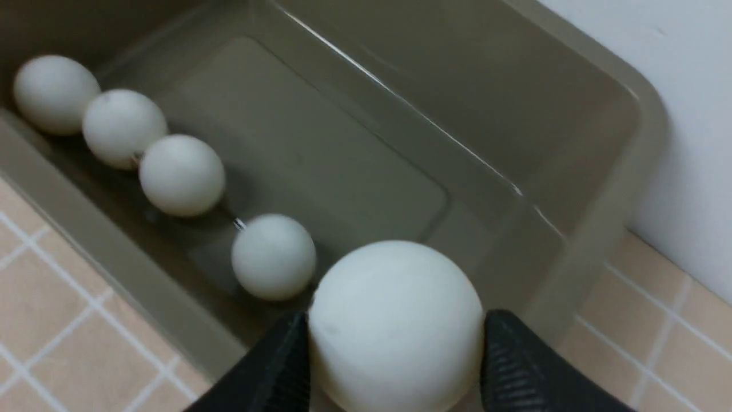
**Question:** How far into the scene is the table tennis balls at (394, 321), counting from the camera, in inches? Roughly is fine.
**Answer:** 4

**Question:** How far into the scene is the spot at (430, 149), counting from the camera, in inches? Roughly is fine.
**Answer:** 12

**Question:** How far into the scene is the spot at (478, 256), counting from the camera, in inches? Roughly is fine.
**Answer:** 11

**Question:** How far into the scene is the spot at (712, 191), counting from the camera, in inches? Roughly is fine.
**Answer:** 11

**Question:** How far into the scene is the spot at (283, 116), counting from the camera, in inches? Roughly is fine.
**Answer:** 12

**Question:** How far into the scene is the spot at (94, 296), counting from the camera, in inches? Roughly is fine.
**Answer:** 10

